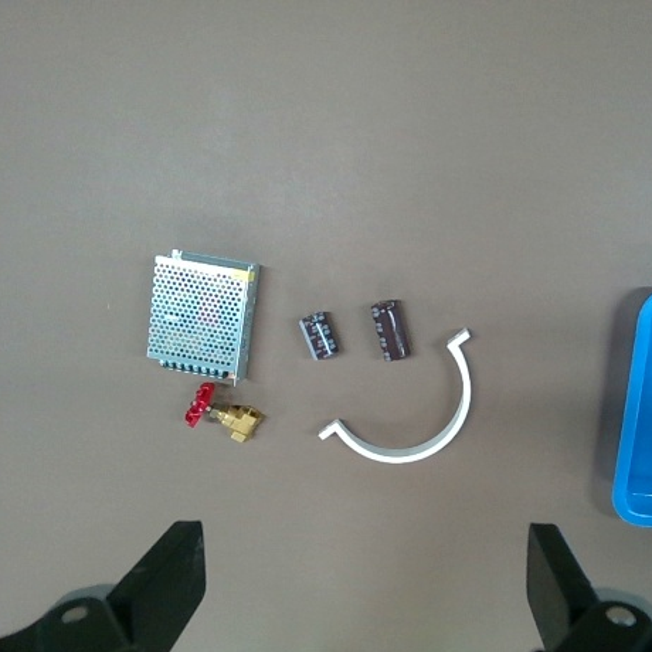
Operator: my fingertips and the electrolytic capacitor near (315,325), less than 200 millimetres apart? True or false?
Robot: false
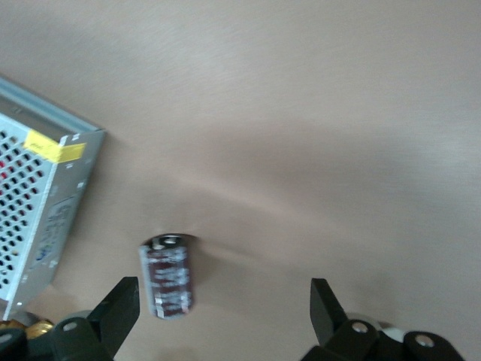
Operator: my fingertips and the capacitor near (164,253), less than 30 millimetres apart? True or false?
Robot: false
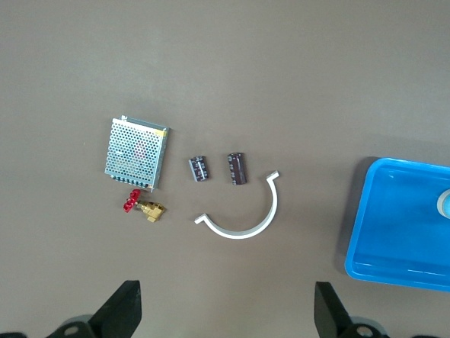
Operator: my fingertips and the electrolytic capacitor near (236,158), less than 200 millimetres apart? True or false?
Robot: false
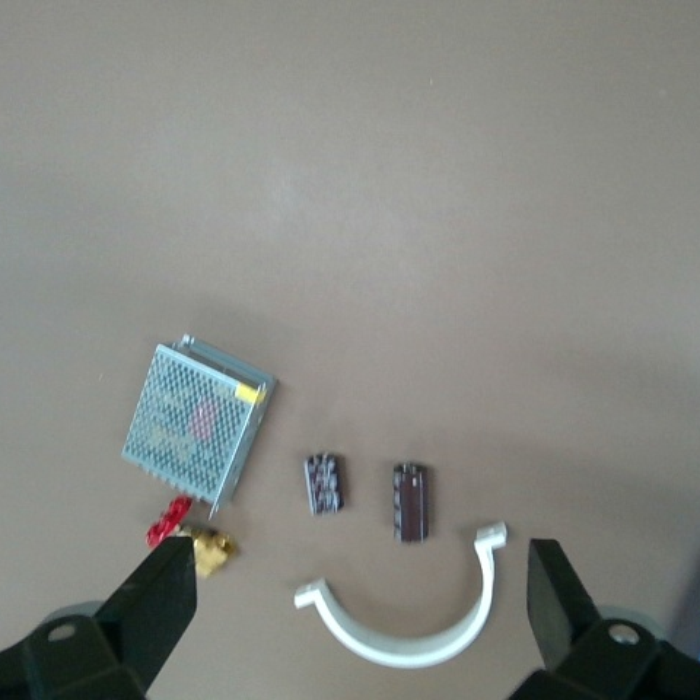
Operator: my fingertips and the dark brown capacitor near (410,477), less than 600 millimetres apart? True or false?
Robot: true
